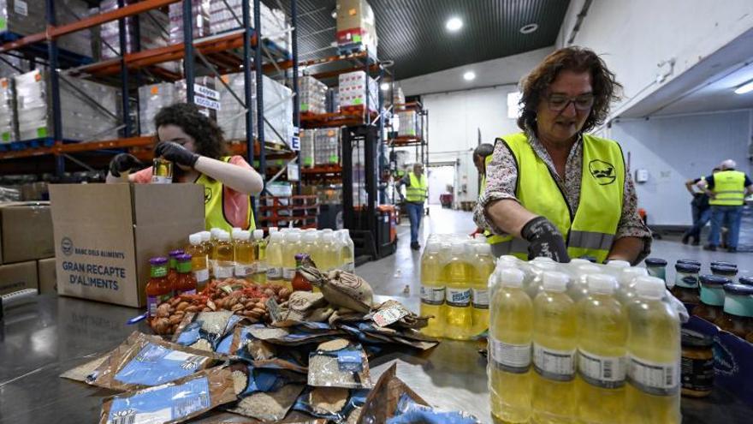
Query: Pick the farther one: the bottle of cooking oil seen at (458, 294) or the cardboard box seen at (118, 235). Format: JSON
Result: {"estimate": "cardboard box"}
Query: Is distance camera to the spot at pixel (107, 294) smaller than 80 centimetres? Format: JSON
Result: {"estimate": false}
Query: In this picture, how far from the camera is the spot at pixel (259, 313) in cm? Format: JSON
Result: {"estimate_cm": 94.5}
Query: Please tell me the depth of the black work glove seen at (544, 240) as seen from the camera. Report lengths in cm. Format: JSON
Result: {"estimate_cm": 94.5}
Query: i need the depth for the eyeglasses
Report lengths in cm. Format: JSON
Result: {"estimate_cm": 116.2}
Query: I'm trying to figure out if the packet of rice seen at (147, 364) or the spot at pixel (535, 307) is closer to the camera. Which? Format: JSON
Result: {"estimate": "spot at pixel (535, 307)"}
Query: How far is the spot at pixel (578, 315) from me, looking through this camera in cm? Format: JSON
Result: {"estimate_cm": 63.9}
